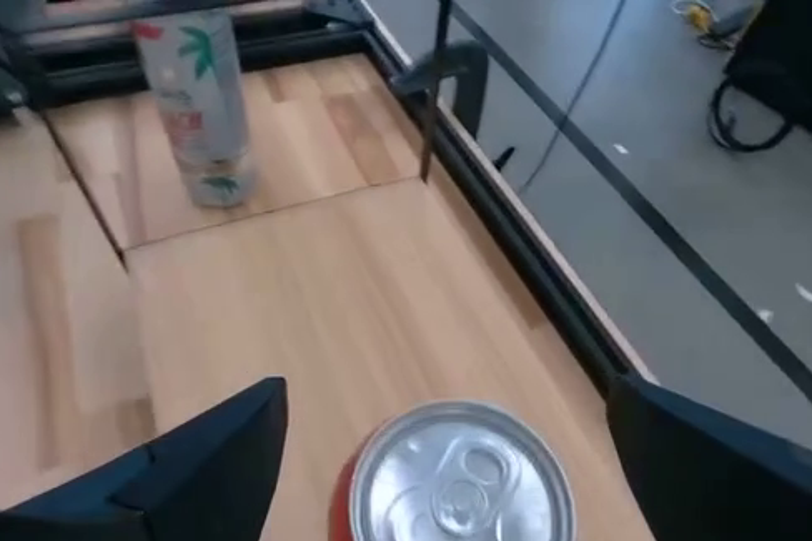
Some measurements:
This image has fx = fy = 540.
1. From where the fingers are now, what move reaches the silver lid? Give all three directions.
0.2 inches right, 1.7 inches down, 0.7 inches forward
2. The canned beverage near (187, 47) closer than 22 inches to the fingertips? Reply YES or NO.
YES
